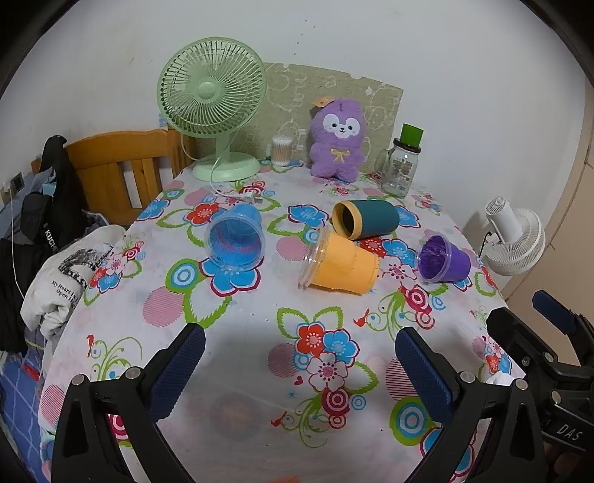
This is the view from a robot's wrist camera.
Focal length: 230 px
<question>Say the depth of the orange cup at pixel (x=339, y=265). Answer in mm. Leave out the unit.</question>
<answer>244</answer>
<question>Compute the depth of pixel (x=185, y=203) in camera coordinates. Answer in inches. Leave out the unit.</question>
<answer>15.5</answer>
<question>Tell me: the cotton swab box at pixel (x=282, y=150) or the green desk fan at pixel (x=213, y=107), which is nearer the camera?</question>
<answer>green desk fan</answer>
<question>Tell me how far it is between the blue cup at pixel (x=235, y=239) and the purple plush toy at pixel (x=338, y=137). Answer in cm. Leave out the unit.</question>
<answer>35.2</answer>
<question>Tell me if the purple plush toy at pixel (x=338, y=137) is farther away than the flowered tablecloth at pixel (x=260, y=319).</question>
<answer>yes</answer>
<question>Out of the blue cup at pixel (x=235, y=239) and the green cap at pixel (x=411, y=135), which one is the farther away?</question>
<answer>green cap</answer>
